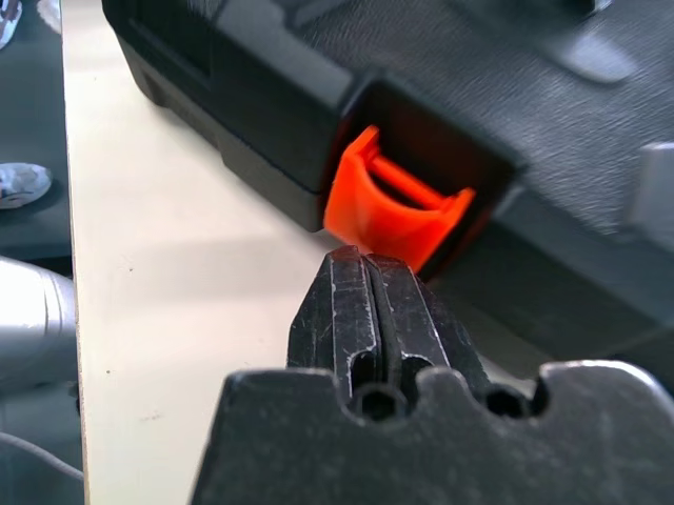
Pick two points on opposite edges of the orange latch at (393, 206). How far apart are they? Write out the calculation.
Real size ≈ 2.7 cm
Edges: (337, 170), (445, 240)
Size in the image = √((445 - 337)² + (240 - 170)²) = 129 px
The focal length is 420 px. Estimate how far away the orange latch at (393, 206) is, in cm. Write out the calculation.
Distance from the camera = focal length · real size / size in the image = 420 · 2.7 / 129 = 8.8 cm
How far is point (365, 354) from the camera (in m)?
0.060
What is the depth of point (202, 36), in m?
0.095
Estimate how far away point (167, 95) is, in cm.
13.6
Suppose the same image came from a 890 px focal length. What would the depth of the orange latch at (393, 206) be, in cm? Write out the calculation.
Distance from the camera = focal length · real size / size in the image = 890 · 2.7 / 129 = 18.6 cm
